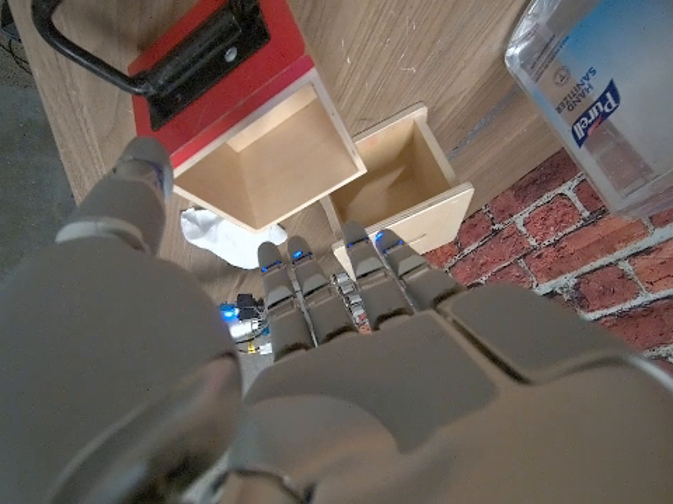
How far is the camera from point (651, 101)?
23.9cm

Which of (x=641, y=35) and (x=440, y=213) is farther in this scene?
(x=440, y=213)

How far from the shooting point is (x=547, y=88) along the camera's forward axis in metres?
0.299

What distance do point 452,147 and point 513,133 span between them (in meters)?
0.108

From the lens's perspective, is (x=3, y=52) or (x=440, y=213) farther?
(x=3, y=52)

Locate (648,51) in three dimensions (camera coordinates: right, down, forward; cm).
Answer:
(21.2, -12.7, 24.3)

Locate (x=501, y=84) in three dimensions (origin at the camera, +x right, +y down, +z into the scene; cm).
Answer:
(18.5, -17.6, 38.5)

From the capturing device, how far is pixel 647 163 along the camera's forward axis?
0.246 meters

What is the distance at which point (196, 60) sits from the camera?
17.1 centimetres

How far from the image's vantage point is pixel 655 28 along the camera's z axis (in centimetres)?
24.6

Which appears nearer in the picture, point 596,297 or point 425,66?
point 425,66

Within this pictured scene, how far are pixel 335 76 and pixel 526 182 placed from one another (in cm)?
51.9

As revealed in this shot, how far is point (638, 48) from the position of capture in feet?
0.808

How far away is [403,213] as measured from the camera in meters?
0.323

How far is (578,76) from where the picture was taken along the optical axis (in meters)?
0.272

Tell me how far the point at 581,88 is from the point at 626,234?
0.392m

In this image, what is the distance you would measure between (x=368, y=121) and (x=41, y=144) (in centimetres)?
100.1

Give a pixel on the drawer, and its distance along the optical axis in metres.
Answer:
(269,156), 0.294 metres
